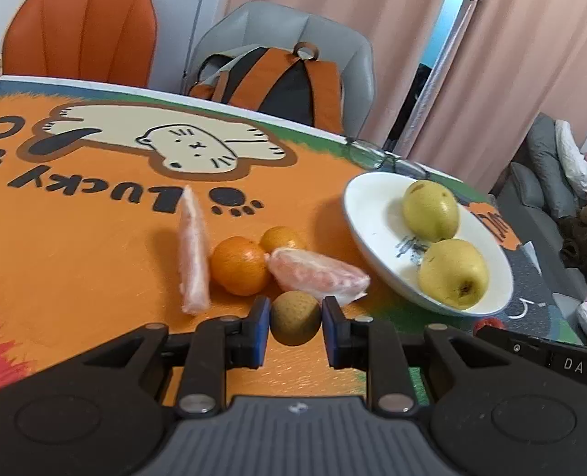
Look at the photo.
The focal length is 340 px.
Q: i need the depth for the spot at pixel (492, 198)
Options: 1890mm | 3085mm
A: 1890mm
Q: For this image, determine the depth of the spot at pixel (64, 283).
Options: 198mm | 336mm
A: 198mm
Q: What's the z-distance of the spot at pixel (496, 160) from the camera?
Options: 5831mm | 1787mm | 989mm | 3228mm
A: 1787mm
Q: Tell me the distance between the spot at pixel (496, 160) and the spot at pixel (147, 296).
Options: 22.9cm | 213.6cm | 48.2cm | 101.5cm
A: 213.6cm
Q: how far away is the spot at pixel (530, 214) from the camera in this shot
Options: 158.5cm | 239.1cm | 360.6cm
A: 158.5cm
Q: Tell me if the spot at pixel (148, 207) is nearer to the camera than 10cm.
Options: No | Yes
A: No
